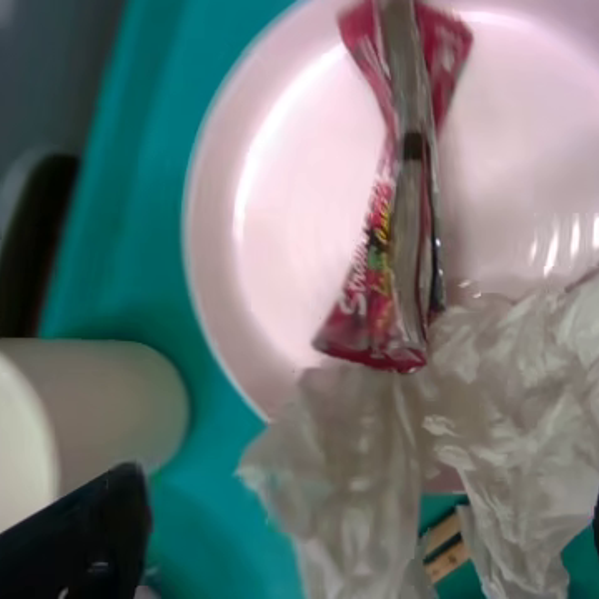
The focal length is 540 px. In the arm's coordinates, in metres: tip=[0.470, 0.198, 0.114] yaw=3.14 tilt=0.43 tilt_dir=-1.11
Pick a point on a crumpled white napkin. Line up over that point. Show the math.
Crumpled white napkin: pixel (509, 415)
Spot straight below the gripper: (422, 391)
Error right in the picture ≈ 0.028 m
Error up in the picture ≈ -0.007 m
Picture right, in the arm's axes = (cos(yaw), sin(yaw)) = (cos(3.14), sin(3.14)) = (-1.000, 0.002)
Picture up, in the arm's axes = (-sin(yaw), cos(yaw)) = (-0.002, -1.000)
Move = error right × picture right + error up × picture up = 0.028 × (-1.000, 0.002) + (-0.007) × (-0.002, -1.000) = (-0.028, 0.007) m
New position = tip + move = (0.470, 0.198) + (-0.028, 0.007) = (0.442, 0.205) m
Distance to move = √((-0.028)² + 0.007²) = 0.029 m
Already lined up (within 0.02 m)? 0.029 ≥ 0.02, so no
